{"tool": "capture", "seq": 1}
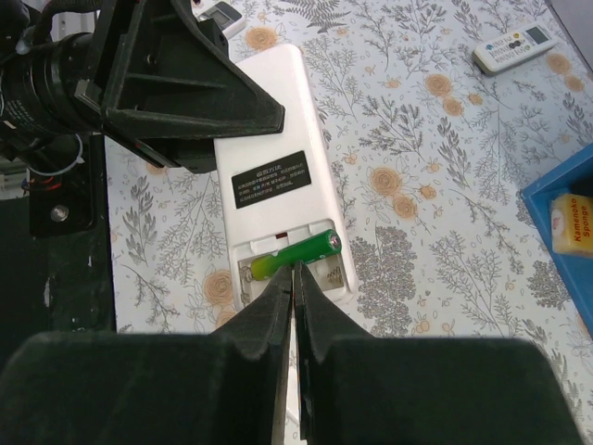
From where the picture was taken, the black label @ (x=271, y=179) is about 16.3 centimetres away.
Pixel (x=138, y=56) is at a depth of 17.9 centimetres.
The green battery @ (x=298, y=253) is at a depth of 14.9 centimetres.
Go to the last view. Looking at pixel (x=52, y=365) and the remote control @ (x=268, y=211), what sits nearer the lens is pixel (x=52, y=365).
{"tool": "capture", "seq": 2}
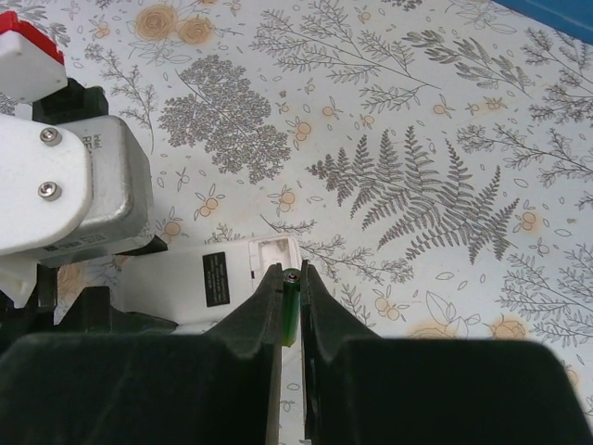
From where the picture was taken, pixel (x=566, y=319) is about 24.5 centimetres away.
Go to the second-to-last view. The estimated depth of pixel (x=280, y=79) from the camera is 17.5 centimetres.
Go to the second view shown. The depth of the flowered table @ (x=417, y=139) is 28.4 centimetres.
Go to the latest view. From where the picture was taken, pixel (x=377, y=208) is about 27.5 centimetres away.
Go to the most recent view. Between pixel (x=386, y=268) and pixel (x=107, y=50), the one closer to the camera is pixel (x=386, y=268).
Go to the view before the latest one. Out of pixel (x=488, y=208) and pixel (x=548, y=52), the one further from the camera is pixel (x=548, y=52).
